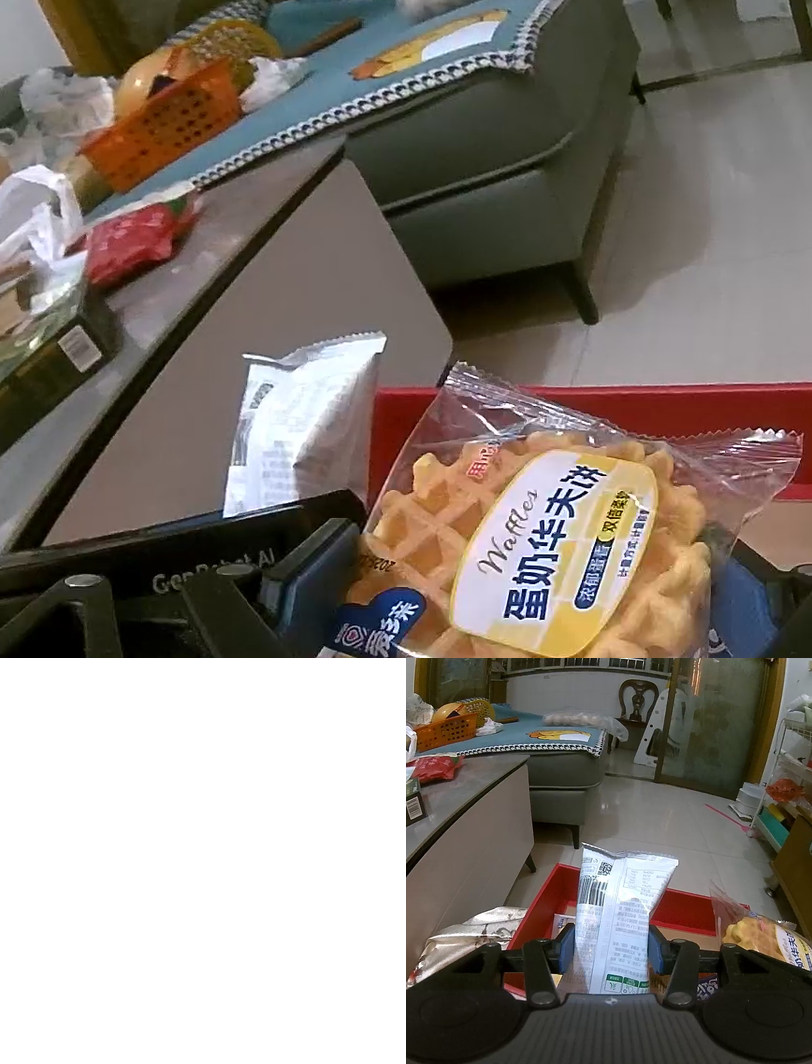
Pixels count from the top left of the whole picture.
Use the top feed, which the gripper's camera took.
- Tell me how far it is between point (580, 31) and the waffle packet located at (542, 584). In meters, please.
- 0.945 m or so.
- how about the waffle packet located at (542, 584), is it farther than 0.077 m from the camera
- Yes.
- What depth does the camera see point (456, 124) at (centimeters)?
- About 77.0 cm from the camera.
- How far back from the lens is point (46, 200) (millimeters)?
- 755 mm.
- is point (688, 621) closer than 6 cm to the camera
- No.
